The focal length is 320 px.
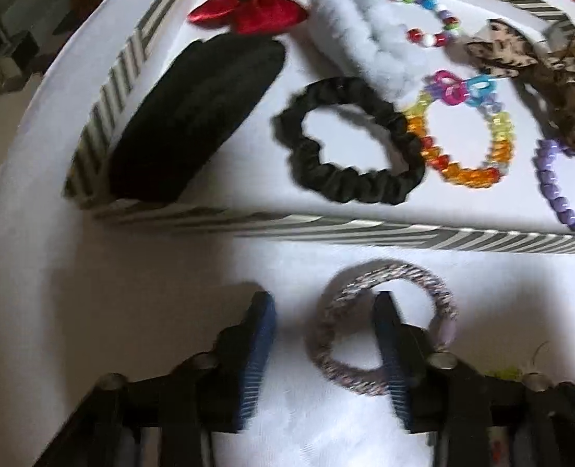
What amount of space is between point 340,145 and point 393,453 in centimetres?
14.6

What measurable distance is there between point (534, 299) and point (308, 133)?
0.473 feet

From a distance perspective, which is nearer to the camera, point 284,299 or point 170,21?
point 284,299

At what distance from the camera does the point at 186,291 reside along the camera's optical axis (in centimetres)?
13.2

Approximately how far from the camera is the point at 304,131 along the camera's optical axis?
0.498ft

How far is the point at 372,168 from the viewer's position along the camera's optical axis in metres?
0.146

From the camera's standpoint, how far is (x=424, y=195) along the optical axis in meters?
0.142

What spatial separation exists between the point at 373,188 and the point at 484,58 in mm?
124

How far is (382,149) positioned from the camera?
5.87 inches

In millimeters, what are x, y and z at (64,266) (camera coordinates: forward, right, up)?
(136, -116, -18)

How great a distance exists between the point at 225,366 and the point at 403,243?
8.3 centimetres

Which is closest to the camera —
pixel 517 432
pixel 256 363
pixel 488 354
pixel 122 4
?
pixel 517 432

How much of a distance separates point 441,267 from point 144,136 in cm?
14.3

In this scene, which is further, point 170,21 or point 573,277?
point 170,21

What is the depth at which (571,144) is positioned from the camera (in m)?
0.135

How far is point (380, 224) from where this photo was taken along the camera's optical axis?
0.103 metres

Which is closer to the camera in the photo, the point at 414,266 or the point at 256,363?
the point at 256,363

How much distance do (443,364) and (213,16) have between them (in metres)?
0.212

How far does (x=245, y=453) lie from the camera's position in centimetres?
11.2

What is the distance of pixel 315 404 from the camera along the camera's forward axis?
118 millimetres

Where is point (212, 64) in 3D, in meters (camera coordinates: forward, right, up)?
(0.133, -0.037, 0.078)

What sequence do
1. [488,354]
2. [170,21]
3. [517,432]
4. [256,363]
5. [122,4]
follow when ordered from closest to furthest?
[517,432]
[256,363]
[488,354]
[170,21]
[122,4]

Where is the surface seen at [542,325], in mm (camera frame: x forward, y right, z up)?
(121, 128, -50)
